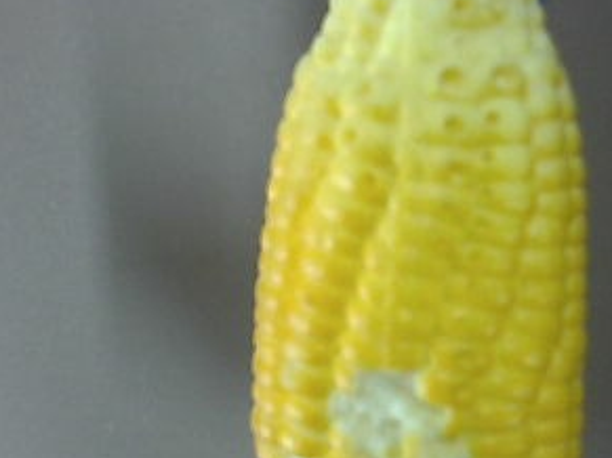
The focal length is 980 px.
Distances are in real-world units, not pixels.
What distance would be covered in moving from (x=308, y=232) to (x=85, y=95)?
0.209 feet

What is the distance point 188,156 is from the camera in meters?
0.170

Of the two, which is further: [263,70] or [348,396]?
[263,70]

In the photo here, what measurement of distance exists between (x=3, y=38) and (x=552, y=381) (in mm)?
107

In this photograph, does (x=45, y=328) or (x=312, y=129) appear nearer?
(x=312, y=129)

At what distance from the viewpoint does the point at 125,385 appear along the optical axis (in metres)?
0.185

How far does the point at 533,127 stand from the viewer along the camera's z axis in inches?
4.56

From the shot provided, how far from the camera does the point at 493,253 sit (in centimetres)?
11.7

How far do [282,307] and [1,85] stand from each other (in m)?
0.074

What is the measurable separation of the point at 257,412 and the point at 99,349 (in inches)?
2.29

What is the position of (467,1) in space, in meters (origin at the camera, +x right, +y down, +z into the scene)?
(0.019, -0.027, 0.115)

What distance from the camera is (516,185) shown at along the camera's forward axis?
0.116 m

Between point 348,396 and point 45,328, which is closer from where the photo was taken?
point 348,396

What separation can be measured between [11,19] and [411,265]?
8.8 centimetres

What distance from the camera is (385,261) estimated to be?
0.119m

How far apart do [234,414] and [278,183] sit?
0.071 m

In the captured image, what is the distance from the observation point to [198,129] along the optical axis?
0.168 metres

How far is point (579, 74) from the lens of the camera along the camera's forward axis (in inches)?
6.28

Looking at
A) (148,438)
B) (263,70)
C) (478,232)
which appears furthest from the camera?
(148,438)

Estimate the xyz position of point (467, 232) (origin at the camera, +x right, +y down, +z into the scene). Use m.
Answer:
(0.020, 0.000, 0.117)

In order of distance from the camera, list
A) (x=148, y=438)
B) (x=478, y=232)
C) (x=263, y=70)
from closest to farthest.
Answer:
1. (x=478, y=232)
2. (x=263, y=70)
3. (x=148, y=438)

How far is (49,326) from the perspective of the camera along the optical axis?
0.596ft

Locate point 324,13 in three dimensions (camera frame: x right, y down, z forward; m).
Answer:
(0.003, -0.036, 0.162)
